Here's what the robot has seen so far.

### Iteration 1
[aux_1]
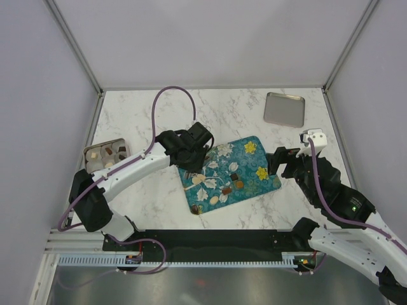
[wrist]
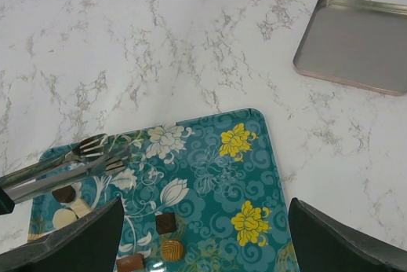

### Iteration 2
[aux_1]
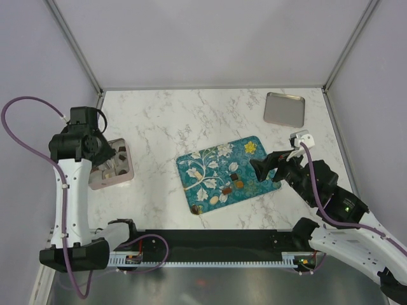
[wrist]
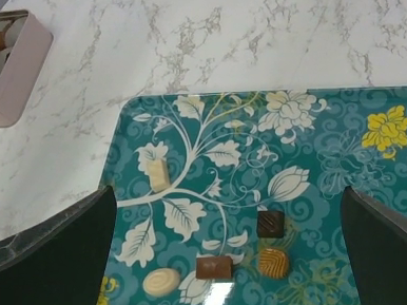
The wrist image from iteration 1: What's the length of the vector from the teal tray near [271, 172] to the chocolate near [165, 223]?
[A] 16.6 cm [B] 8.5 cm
[A] 16.6 cm

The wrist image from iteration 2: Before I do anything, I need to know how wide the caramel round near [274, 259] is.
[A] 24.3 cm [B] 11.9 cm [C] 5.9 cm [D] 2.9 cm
[D] 2.9 cm

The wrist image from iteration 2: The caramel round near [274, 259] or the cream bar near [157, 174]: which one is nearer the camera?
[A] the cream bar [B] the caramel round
[B] the caramel round

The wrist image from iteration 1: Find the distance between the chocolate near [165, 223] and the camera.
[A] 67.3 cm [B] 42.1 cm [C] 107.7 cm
[B] 42.1 cm

